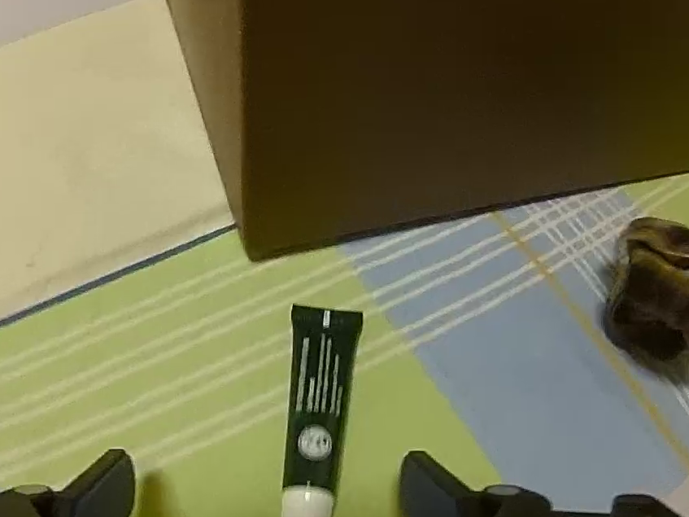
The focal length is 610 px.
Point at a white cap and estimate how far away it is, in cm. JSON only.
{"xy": [304, 506], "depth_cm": 16.7}
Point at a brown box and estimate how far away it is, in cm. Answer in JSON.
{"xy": [368, 94], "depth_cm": 16.4}
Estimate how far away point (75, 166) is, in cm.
24.6
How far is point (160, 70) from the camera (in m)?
0.277
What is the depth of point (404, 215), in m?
0.225
